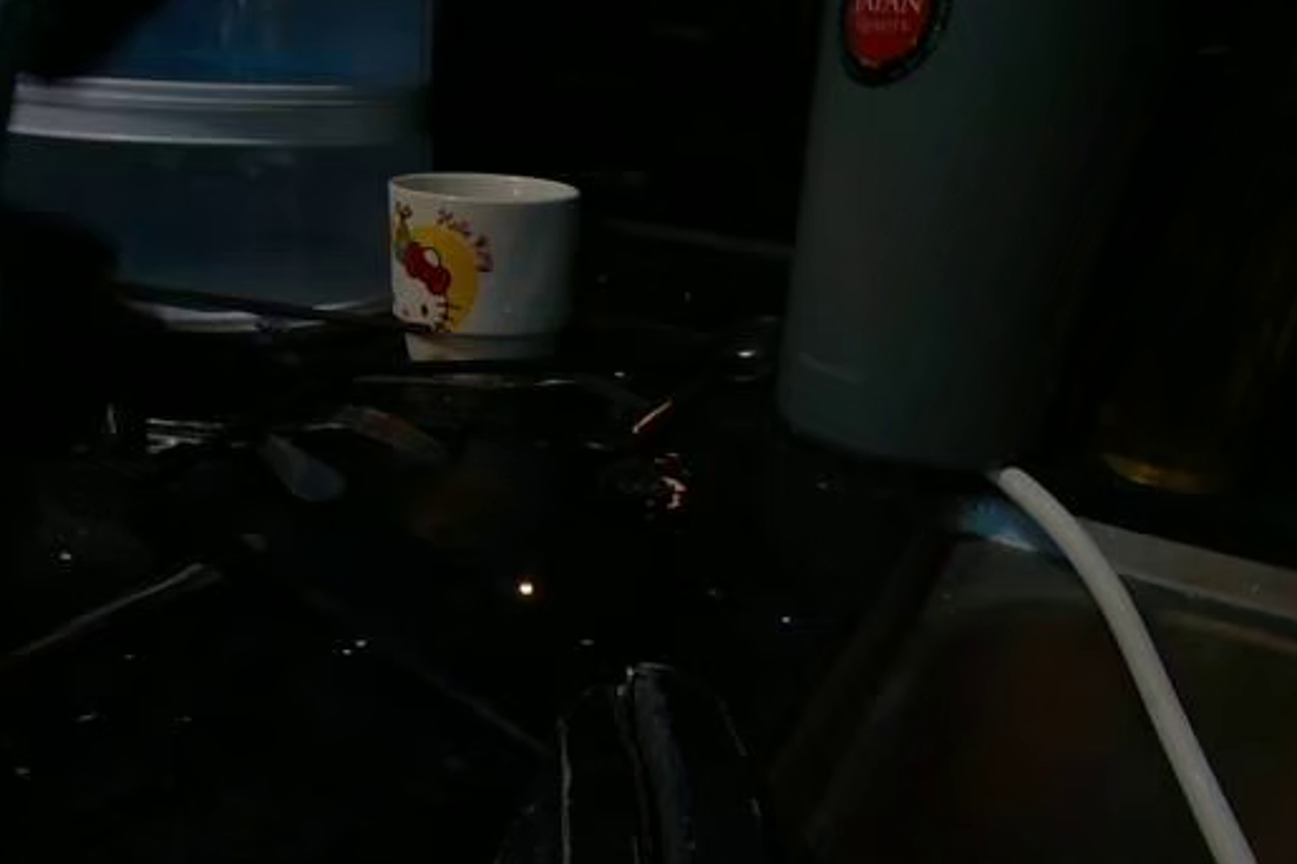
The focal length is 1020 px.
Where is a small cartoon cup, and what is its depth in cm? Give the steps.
Position in the image: (484, 245)
Edge pixels: (391, 267), (570, 267)
Apparent span = 570 − 391 = 179 px
Real span ≈ 8.1 cm
Distance = focal length × real span ÷ apparent span = 1020 × 8.1 ÷ 179 = 46.2 cm
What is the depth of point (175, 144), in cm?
45.4
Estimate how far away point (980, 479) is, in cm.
41.6
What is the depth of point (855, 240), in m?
0.389
